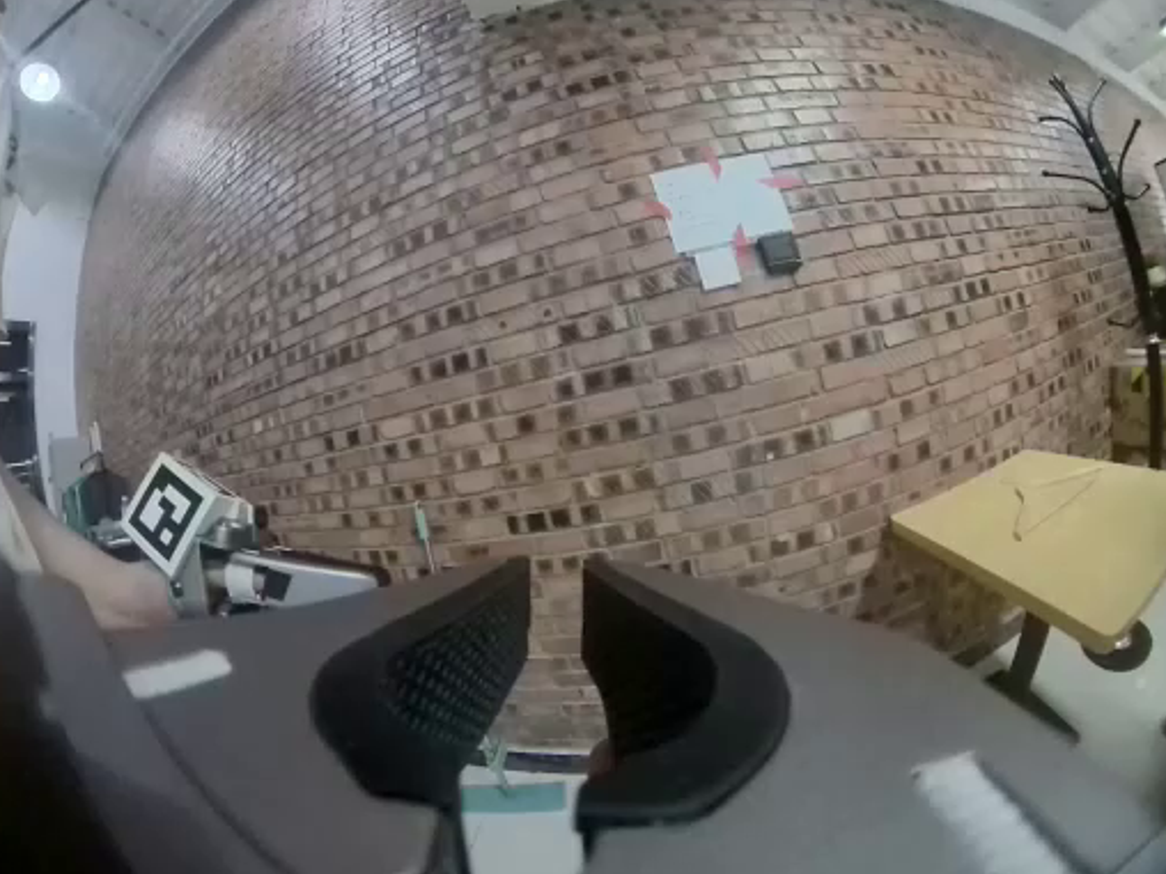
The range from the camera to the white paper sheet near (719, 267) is 71.1 cm.
